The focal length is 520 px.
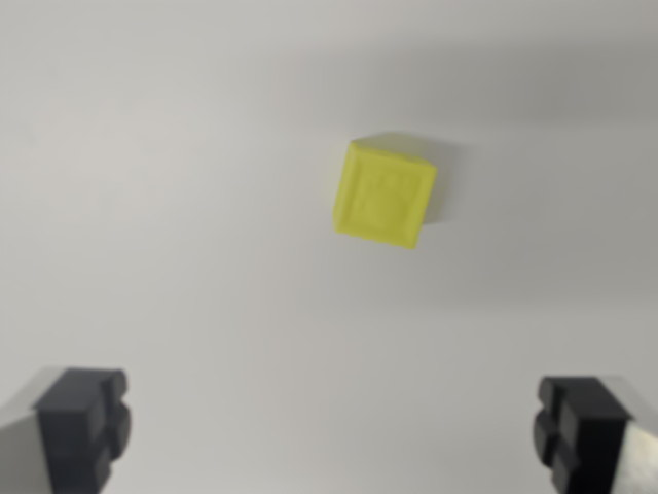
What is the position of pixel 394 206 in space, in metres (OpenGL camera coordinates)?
(0.037, 0.027, -0.331)

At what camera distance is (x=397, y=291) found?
40.2 cm

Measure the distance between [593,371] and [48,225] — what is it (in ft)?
1.433

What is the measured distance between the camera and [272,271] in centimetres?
39.4

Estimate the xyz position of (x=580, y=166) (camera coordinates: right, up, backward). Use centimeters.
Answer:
(17.6, 5.9, -37.9)

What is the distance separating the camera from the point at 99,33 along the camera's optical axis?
34.6cm

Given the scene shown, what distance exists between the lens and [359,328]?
410 mm

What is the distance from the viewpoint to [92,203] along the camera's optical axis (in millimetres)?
378

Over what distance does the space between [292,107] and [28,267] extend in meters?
0.230

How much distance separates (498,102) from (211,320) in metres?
0.266

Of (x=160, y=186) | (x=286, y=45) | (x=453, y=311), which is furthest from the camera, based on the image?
(x=453, y=311)

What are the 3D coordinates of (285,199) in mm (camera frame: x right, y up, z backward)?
(-38, 36, -379)

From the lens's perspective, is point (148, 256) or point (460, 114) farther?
point (148, 256)

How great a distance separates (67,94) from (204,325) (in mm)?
190

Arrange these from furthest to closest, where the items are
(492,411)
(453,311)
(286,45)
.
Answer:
(492,411) → (453,311) → (286,45)

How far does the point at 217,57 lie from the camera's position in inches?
13.80

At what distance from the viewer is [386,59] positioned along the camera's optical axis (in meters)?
0.353

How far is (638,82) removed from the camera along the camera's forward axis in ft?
1.192

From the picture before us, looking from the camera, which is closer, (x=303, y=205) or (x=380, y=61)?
(x=380, y=61)

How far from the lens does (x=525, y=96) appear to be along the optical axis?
0.363m

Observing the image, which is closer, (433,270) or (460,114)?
(460,114)

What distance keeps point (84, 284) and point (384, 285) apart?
0.227 meters

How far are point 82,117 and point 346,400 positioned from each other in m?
0.291
